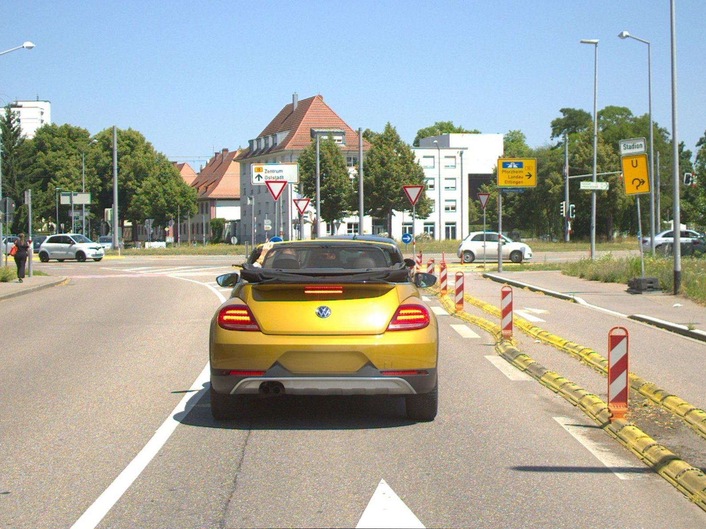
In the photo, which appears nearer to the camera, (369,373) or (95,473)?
(95,473)

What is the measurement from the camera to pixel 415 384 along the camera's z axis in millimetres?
11072

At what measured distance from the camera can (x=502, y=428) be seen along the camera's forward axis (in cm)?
1174

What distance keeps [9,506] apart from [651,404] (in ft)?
21.9

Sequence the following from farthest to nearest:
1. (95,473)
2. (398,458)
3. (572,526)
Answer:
(398,458) → (95,473) → (572,526)

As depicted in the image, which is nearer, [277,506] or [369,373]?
[277,506]

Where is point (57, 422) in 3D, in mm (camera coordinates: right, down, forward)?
(-2404, 1273, 12280)

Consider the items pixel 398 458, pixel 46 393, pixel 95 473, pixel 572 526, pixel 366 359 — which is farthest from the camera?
pixel 46 393

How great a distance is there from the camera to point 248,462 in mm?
10038

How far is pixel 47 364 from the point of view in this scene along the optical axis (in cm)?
1784

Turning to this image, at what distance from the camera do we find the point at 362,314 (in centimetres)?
1114

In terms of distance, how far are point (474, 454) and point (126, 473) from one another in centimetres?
242

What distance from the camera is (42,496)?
29.1 feet

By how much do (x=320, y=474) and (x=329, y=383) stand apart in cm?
137

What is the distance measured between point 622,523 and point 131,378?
28.4 feet

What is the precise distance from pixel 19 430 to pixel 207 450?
1968mm

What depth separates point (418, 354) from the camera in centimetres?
1104

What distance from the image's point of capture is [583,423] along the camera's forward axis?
11.9 meters

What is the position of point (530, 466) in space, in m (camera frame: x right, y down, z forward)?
(1.16, 1.31, 9.87)

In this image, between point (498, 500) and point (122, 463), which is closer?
point (498, 500)

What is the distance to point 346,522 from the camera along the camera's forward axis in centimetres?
794

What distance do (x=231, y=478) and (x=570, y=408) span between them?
14.5 feet

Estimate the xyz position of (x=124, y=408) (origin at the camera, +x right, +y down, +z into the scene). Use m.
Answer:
(-1.98, 1.25, 13.08)
